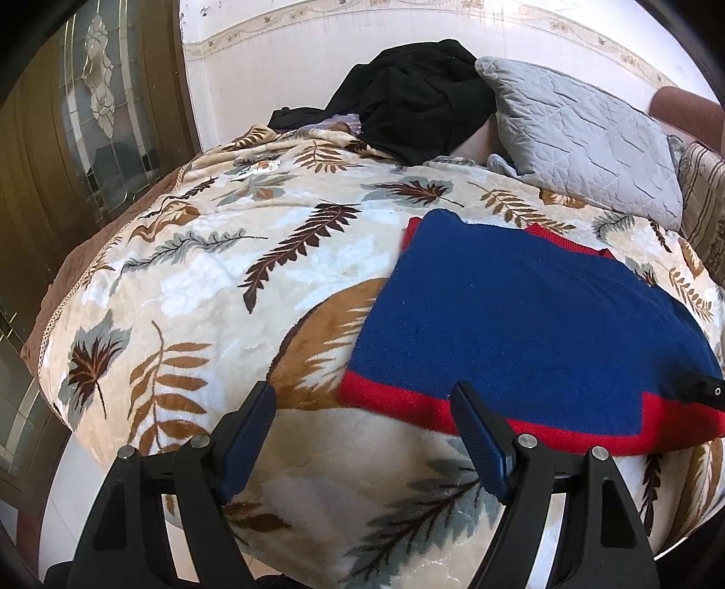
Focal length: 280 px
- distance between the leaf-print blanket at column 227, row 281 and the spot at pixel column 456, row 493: 10.2 inches
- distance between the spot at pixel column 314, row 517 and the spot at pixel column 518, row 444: 4.5 inches
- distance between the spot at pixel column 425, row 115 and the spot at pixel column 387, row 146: 4.7 inches
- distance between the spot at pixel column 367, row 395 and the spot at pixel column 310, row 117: 35.9 inches
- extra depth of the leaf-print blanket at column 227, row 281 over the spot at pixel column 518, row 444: 7.1 inches
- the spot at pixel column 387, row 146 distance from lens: 20.1 inches
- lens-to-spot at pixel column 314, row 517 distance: 4.7 inches
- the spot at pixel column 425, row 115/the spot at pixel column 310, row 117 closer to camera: the spot at pixel column 425, row 115
